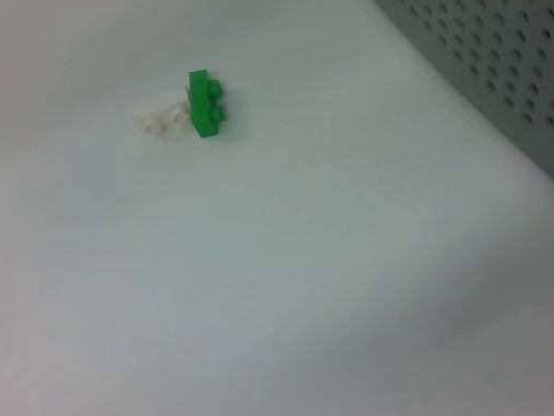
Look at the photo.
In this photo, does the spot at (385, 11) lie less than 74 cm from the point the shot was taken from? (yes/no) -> yes
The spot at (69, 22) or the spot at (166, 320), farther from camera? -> The spot at (69, 22) is deeper.
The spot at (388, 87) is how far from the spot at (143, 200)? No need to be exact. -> My estimate is 14 cm.
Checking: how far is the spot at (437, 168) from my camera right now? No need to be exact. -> 30 cm, roughly.
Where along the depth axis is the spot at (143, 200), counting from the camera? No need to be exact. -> The spot at (143, 200) sits about 33 cm away.
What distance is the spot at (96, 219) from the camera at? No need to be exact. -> Approximately 33 cm.
